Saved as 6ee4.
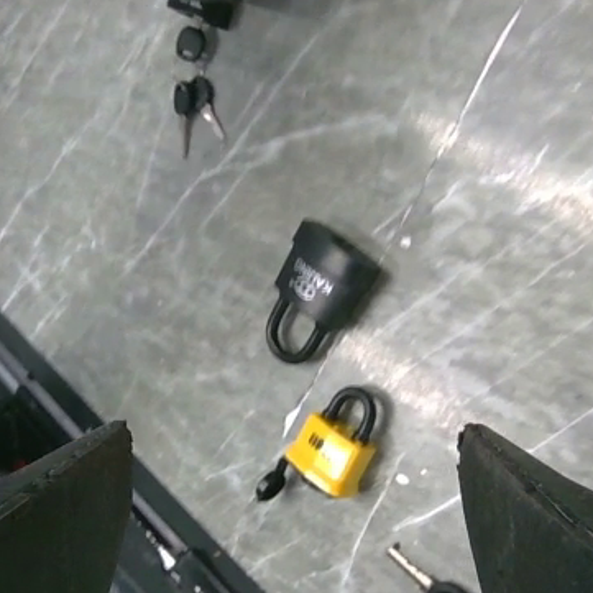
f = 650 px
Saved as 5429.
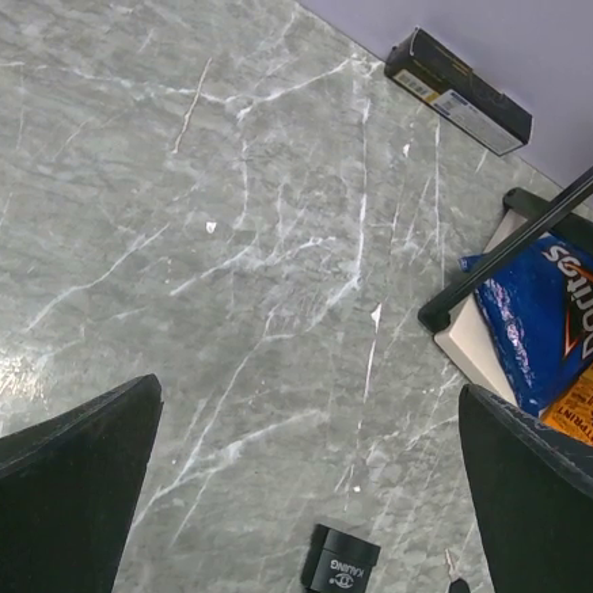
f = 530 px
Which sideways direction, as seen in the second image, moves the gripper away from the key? left
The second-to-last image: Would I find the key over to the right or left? left
